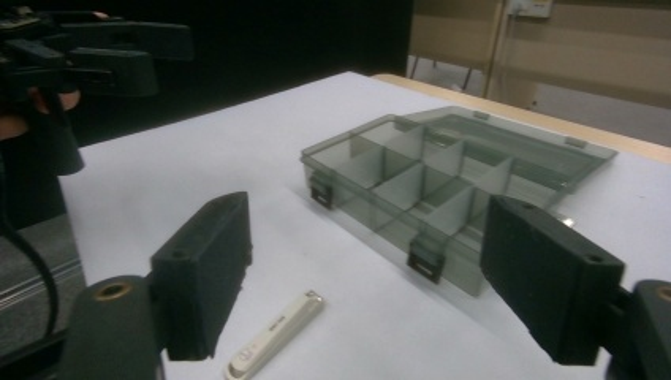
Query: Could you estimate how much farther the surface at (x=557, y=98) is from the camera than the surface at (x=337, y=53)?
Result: 100.0 cm
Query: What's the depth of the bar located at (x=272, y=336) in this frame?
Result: 21.0 cm
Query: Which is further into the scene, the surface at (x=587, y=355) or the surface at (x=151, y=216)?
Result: the surface at (x=151, y=216)
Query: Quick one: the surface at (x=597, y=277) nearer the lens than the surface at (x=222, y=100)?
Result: yes
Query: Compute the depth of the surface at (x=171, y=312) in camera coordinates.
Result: 6.6 cm
